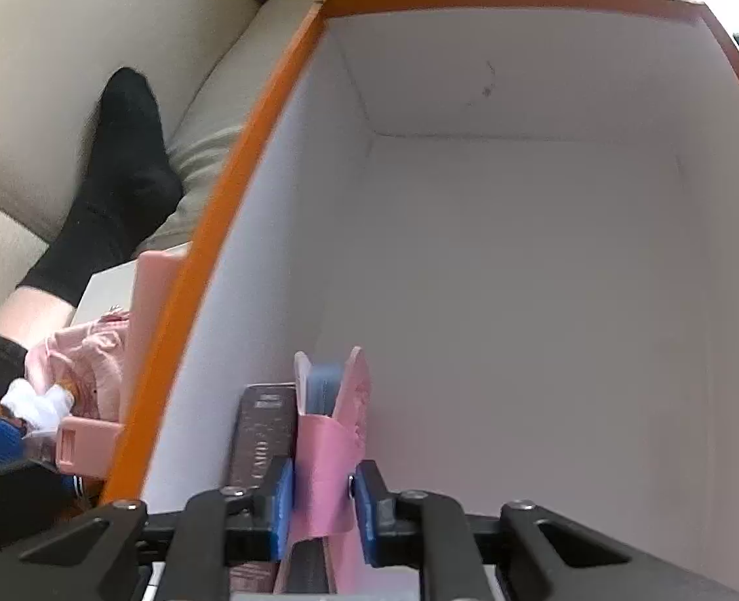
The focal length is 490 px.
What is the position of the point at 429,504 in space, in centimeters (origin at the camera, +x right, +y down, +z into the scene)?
(1.2, 4.0, 8.8)

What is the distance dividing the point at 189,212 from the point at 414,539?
32.2 cm

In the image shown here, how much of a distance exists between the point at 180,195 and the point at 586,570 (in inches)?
14.78

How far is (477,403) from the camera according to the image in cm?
20.0

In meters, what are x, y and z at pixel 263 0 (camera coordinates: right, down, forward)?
(-0.136, -0.425, 0.569)

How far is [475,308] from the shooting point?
0.728 feet

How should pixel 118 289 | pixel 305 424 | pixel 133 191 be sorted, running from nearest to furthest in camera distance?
1. pixel 305 424
2. pixel 118 289
3. pixel 133 191

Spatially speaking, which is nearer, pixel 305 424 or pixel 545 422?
pixel 305 424

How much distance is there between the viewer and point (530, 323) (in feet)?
0.692

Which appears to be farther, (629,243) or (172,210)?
(172,210)

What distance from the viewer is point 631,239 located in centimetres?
21.6

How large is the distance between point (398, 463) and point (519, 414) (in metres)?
0.056

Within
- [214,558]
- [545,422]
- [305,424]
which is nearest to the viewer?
[214,558]

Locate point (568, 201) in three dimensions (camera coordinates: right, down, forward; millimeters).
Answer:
(105, -55, 237)

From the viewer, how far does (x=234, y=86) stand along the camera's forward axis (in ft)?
1.462

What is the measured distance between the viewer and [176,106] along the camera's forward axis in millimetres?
444

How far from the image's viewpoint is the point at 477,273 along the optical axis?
9.08 inches

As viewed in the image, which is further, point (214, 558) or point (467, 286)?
point (467, 286)

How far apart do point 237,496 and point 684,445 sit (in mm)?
178

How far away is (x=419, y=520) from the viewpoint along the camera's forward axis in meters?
0.087

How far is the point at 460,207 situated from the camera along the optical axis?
25.2 cm

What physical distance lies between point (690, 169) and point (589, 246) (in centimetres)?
8.7

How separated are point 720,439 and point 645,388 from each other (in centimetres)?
4.3
